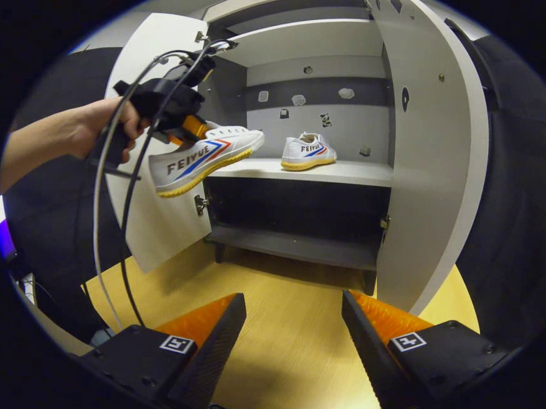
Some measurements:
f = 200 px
**Question:** how much further back is pixel 364,179 compared to pixel 183,119
A: 84mm
B: 139mm
**Answer:** B: 139mm

**Question:** how much further back is pixel 428,194 compared to pixel 448,188
A: 26mm
B: 41mm
C: 65mm
D: 16mm
**Answer:** B: 41mm

**Question:** how much further back is pixel 298,240 compared to pixel 408,236
A: 303mm
B: 200mm
**Answer:** A: 303mm

**Question:** How far from pixel 183,119 is pixel 364,179?
A: 615mm
B: 1223mm
C: 309mm
**Answer:** C: 309mm

